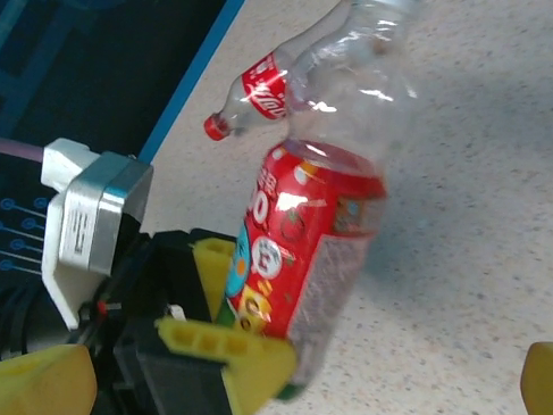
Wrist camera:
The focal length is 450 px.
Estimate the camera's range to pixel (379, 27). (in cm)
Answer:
17.5 cm
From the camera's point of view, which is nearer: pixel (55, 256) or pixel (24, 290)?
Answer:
Pixel (55, 256)
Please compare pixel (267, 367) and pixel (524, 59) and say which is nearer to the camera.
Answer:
Pixel (267, 367)
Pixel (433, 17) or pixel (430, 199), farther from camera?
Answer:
Pixel (433, 17)
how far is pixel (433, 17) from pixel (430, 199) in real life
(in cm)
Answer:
18.7 cm
